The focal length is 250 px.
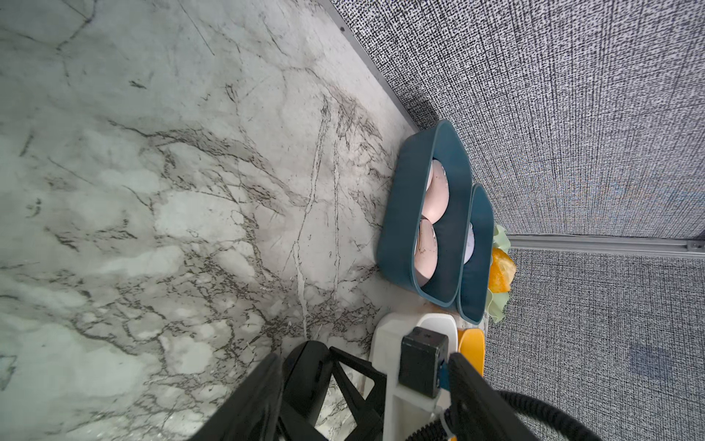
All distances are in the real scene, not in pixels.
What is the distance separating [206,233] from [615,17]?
44.5cm

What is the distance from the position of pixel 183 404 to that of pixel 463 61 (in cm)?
45.4

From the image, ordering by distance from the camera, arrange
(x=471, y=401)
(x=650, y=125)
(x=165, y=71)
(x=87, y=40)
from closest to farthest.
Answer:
(x=471, y=401), (x=87, y=40), (x=165, y=71), (x=650, y=125)

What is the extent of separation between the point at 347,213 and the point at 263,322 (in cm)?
14.0

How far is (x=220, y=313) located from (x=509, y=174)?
585mm

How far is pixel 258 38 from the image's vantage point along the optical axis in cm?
21.1

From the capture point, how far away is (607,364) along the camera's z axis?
62.5cm

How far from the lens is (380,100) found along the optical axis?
1.121 feet

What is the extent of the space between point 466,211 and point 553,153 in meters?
0.206

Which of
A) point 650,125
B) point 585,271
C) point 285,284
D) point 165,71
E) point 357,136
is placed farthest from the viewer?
point 585,271

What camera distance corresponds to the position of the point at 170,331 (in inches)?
6.56

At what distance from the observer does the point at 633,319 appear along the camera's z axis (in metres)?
0.624

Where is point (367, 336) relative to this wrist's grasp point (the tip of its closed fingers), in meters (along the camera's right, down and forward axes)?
(0.010, 0.088, 0.229)

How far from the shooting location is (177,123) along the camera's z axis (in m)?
0.169

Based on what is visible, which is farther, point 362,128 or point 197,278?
point 362,128

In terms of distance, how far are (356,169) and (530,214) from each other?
0.610 metres

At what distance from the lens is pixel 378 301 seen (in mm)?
343

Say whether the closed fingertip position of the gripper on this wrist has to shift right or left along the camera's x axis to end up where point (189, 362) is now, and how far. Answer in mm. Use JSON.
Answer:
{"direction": "left", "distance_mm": 122}

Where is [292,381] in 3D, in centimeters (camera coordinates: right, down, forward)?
(-5.8, 12.4, 20.9)

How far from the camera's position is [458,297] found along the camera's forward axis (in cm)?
39.2

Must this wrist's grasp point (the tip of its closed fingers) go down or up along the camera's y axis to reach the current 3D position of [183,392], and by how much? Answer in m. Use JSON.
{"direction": "down", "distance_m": 0.060}

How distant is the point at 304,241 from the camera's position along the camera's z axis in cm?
24.9

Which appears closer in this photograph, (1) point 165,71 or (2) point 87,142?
(2) point 87,142

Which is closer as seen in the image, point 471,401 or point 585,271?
point 471,401

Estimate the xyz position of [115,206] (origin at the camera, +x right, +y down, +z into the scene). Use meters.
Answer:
(-0.146, -0.010, 0.147)

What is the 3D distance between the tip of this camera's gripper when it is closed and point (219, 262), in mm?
146

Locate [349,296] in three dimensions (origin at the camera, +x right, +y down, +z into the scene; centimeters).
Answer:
(-1.2, 8.2, 29.8)
